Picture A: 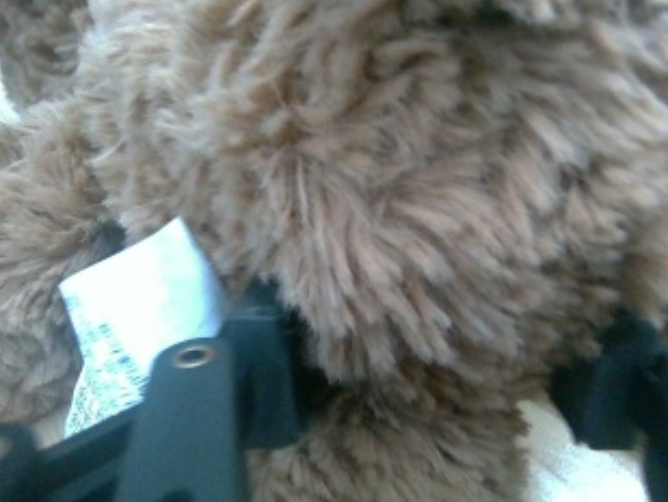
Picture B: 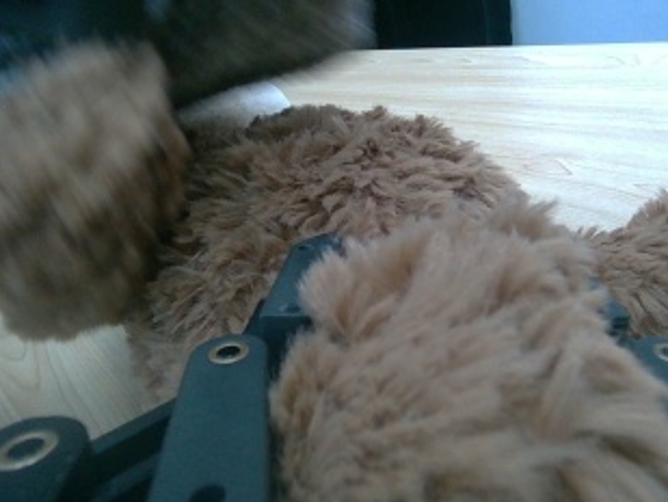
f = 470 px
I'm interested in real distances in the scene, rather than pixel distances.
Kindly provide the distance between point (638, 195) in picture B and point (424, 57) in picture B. 36.7 centimetres.
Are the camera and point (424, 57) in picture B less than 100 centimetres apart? Yes.
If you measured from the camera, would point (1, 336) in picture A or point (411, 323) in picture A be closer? Point (411, 323) in picture A.
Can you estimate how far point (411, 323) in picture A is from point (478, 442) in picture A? 2.7 centimetres.
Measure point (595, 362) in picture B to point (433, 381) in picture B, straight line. 2.2 centimetres.
